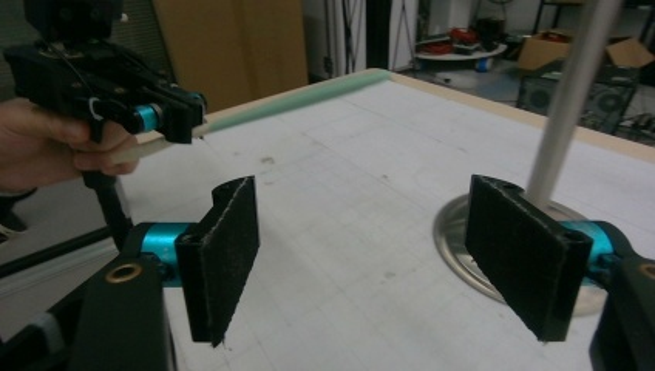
(1) What's the distance from my viewpoint to point column 144, row 353, in mm? Answer in a sentence.
Solution: Measured from the camera, point column 144, row 353 is 46 millimetres away.
(2) How far away does point column 281, row 311 sit from the point where this was shot, in mm? Answer in a sentence.
Solution: The image puts point column 281, row 311 at a depth of 253 millimetres.
(3) Is the separation between point column 447, row 303 and the camera under 600 millimetres? Reply YES or NO.
Solution: YES
